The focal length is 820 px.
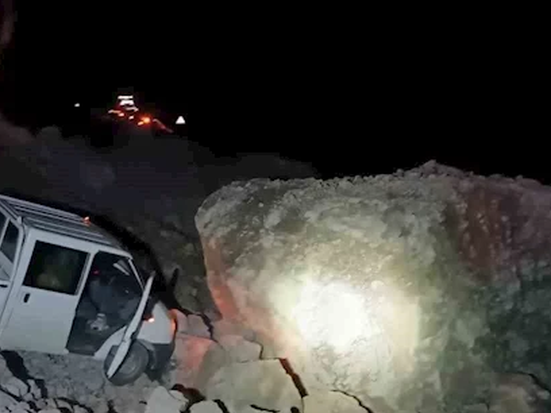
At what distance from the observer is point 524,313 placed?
1072 centimetres

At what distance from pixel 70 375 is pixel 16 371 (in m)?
0.74

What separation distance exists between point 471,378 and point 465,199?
2241mm

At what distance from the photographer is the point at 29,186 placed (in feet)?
57.2

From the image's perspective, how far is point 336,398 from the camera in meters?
9.42

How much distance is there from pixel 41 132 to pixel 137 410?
11.9 metres

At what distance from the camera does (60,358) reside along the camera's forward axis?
9.98 metres

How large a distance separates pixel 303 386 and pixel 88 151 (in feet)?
38.5

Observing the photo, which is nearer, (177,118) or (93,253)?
(93,253)

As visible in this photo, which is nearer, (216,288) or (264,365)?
(264,365)

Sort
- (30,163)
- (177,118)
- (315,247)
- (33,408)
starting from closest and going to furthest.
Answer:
(33,408), (315,247), (30,163), (177,118)

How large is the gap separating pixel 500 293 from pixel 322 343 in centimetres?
245

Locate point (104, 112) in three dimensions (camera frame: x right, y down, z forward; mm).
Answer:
(-6198, -3402, 29250)

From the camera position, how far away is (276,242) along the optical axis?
10.2 meters

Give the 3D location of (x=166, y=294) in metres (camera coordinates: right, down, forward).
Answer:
(-1.74, 1.42, 13.02)

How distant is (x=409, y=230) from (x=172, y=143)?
14.1 metres

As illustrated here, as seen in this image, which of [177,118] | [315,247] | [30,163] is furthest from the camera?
[177,118]

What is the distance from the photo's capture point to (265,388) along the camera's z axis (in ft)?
30.0

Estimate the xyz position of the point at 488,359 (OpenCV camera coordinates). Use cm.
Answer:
(264, 191, 1035)

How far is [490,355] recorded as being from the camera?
10379 mm

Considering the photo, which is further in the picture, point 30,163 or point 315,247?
point 30,163

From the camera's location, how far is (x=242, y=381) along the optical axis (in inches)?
361

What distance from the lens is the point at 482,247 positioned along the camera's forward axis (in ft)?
34.6
